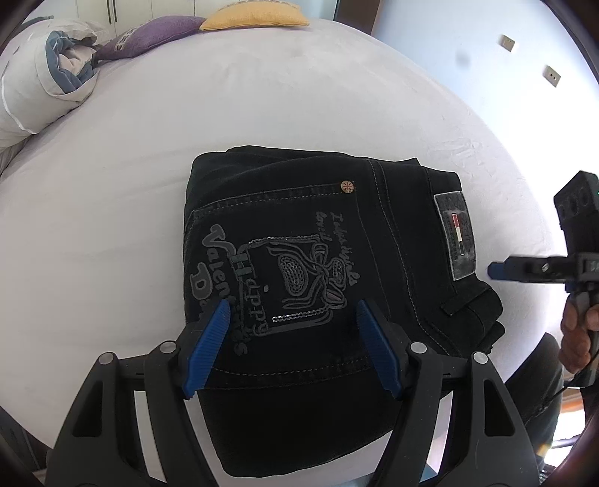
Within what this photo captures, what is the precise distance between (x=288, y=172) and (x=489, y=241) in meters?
0.265

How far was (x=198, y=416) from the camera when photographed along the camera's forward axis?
0.408ft

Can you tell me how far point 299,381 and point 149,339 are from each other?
0.395 feet

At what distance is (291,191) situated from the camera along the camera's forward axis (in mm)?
165

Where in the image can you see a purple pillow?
(149, 34)

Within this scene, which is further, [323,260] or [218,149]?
[218,149]

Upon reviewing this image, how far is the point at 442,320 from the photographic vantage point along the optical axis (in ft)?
0.450

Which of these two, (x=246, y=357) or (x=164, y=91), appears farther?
(x=164, y=91)

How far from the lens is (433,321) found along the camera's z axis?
5.44 inches

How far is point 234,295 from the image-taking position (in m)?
0.131

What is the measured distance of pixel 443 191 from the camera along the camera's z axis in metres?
0.176

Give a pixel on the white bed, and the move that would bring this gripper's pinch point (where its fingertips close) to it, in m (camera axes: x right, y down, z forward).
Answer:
(224, 111), offset (-0.101, -0.225, 0.152)

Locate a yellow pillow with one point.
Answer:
[255,18]

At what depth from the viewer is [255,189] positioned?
6.37 inches

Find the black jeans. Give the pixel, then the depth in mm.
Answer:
(300, 269), 143 mm

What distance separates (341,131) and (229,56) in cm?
41.2

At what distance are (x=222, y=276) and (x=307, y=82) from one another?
1.277ft

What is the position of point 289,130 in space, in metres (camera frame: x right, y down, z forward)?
(-0.006, -0.145, 0.268)

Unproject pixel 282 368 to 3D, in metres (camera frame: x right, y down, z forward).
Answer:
(-0.007, 0.071, 0.118)

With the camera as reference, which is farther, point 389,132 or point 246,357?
point 389,132

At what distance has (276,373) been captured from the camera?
0.116 m
